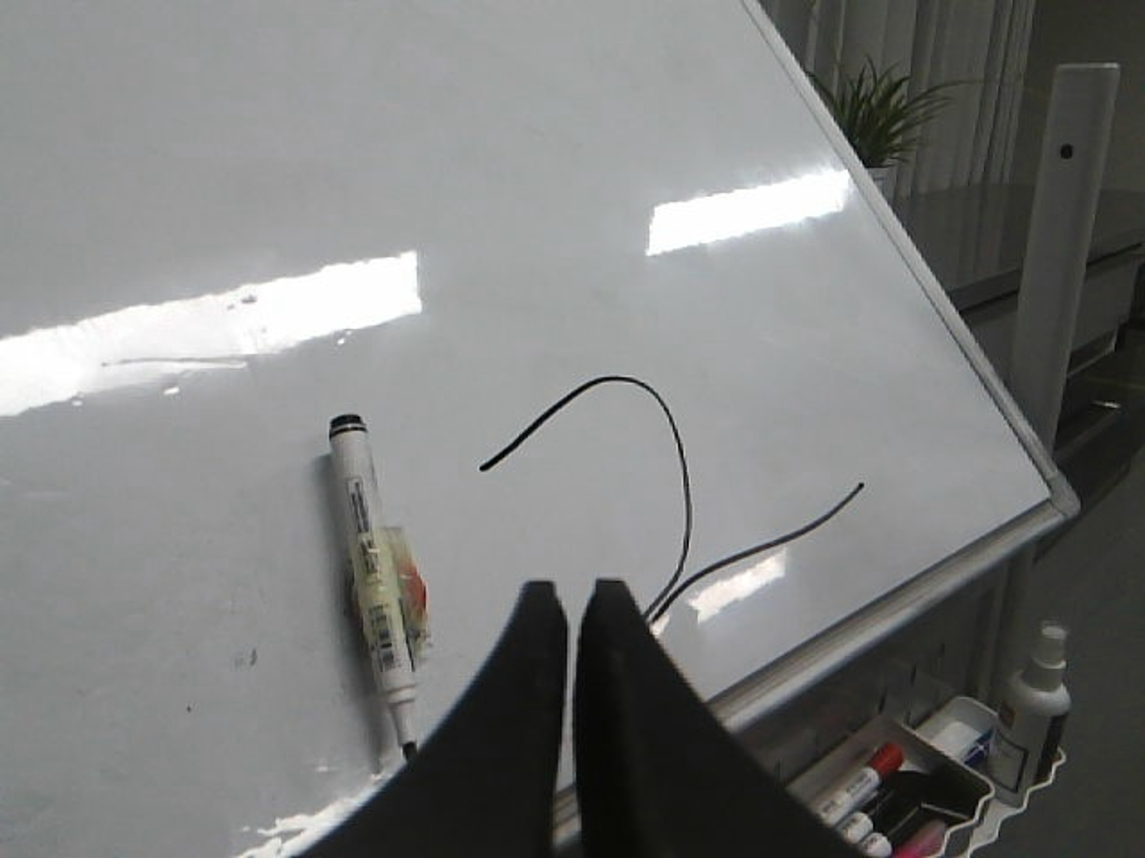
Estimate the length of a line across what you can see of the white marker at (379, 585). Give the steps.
True size ≈ 1.7 cm
Edges: (354, 591), (398, 582)
Apparent size = √((398 − 354)² + (591 − 582)²) = 45 px
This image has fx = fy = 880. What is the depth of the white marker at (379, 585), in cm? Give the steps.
Distance from the camera = focal length × true size ÷ apparent size = 880 × 1.7 ÷ 45 = 33.2 cm
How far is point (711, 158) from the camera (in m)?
0.601
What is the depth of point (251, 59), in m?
0.438
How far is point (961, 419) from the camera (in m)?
0.613
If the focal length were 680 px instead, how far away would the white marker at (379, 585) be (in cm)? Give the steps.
Distance from the camera = focal length × true size ÷ apparent size = 680 × 1.7 ÷ 45 = 25.7 cm
